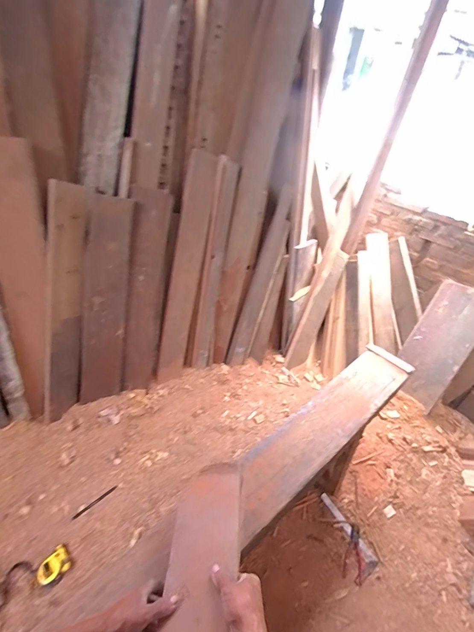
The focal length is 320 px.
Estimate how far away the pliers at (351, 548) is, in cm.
129.3
